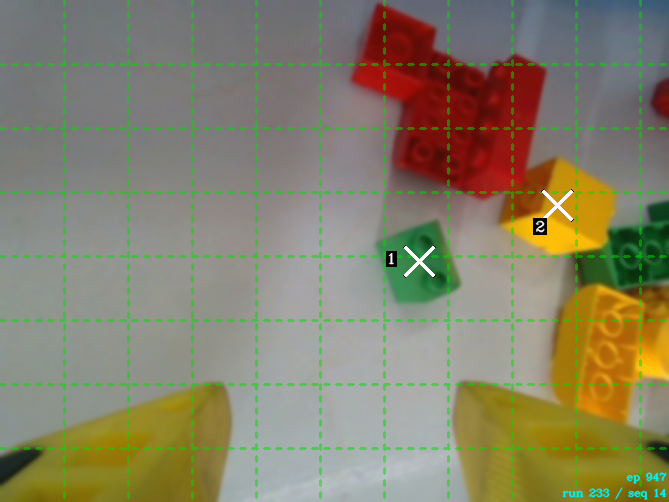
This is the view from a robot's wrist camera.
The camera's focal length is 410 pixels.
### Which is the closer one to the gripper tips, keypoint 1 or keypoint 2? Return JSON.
{"value": "keypoint 1"}

